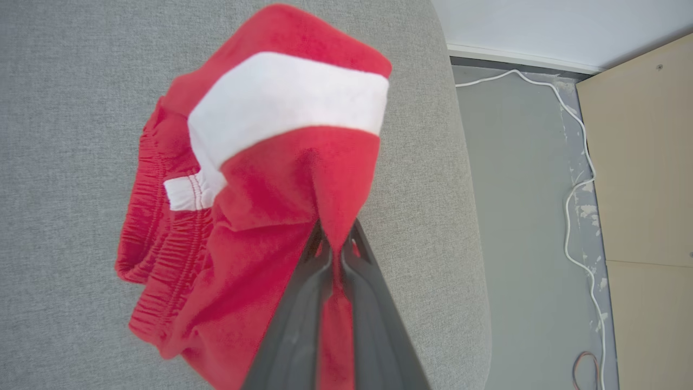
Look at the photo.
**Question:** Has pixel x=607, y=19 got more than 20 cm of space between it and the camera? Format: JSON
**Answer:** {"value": true}

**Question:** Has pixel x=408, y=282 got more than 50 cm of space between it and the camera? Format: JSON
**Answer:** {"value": false}

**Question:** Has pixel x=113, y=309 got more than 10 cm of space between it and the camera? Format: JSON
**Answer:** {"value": true}

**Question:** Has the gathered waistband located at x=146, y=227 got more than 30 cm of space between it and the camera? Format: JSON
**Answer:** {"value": false}

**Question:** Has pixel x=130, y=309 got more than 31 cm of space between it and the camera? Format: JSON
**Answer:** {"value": false}

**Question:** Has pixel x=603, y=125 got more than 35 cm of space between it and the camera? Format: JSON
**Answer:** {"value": true}

